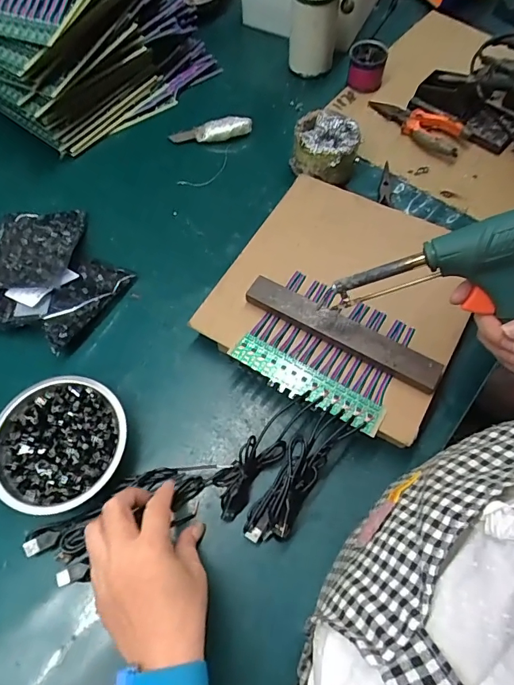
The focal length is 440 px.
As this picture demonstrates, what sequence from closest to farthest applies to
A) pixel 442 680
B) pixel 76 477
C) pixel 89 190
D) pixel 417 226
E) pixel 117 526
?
pixel 442 680, pixel 117 526, pixel 76 477, pixel 417 226, pixel 89 190

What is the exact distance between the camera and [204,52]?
738mm

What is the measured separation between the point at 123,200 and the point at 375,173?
0.354 metres

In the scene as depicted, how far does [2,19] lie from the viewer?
0.528 m

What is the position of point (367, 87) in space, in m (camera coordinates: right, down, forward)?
(0.175, -0.405, 0.696)

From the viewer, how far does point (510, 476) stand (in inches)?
10.25

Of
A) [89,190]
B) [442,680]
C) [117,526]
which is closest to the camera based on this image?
[442,680]

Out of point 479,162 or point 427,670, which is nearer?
point 427,670

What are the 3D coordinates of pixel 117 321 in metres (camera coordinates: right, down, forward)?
(-0.168, -0.025, 0.525)

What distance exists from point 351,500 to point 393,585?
17.2 cm

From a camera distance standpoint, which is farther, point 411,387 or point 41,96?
point 41,96

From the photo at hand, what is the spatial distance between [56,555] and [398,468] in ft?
1.097

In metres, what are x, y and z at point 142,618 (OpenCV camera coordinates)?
(-0.082, 0.198, 0.314)

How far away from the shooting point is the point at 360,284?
0.411 meters

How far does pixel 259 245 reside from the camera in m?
0.519

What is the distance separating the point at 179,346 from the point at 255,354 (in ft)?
0.353

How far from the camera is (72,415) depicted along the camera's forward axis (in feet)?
1.463

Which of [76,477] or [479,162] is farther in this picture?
[479,162]

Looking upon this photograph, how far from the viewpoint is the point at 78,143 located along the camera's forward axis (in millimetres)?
649

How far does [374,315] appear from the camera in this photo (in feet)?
1.565

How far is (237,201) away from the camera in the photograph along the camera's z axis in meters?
0.597

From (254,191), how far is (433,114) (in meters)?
0.303

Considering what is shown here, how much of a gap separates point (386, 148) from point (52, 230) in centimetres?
47.6
